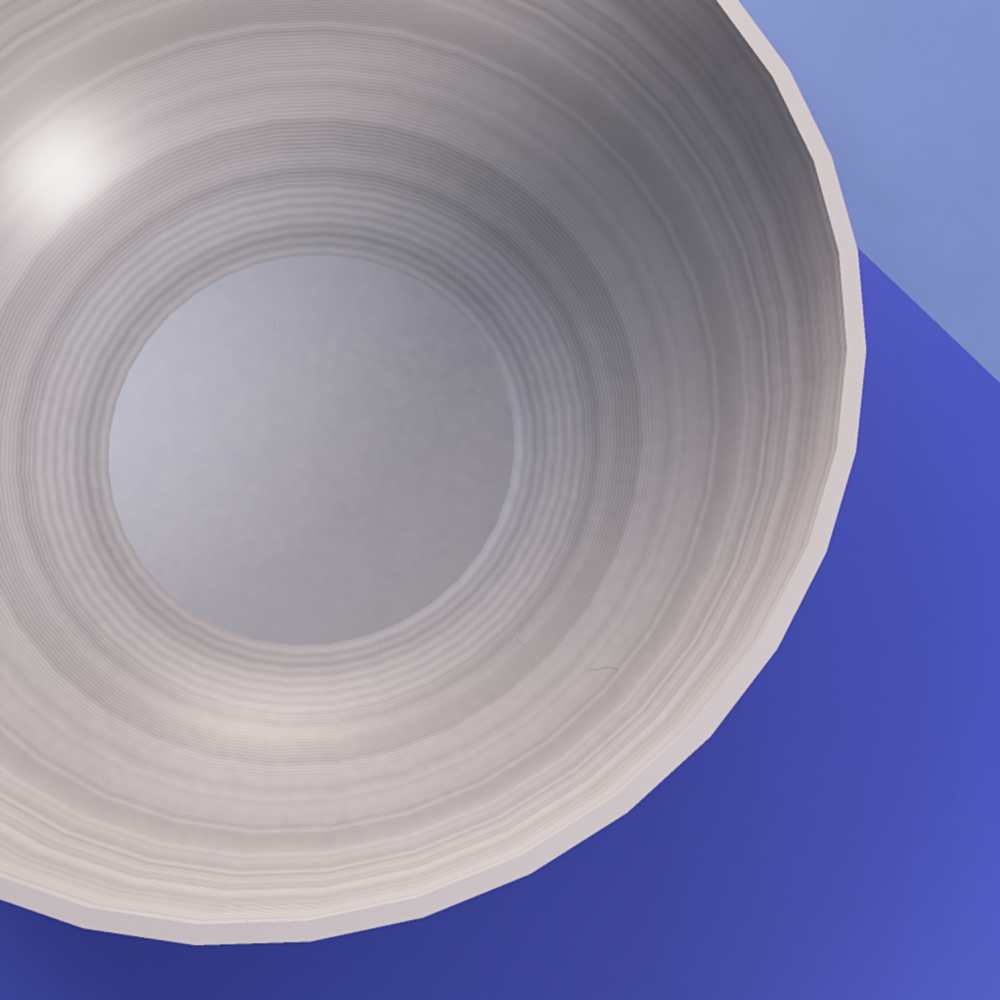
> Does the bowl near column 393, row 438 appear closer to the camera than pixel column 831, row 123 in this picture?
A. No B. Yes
B
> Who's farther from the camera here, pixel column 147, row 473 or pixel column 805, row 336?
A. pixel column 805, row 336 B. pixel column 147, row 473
B
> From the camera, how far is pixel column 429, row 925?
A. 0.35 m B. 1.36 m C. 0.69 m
A
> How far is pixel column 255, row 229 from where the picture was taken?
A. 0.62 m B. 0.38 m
B
